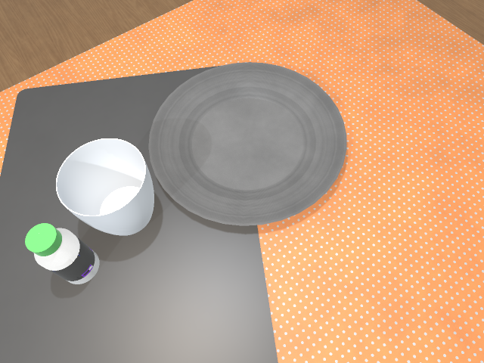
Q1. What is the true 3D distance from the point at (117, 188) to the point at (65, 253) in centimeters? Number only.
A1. 13

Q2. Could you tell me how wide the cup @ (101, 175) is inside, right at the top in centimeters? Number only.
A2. 9

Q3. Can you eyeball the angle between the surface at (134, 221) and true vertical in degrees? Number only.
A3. 8

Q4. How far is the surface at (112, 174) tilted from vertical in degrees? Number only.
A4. 12

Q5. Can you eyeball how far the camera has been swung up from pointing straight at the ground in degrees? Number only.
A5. 29

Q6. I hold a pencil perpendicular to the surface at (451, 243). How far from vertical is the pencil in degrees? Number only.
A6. 0

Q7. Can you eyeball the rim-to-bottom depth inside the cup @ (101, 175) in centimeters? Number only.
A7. 9

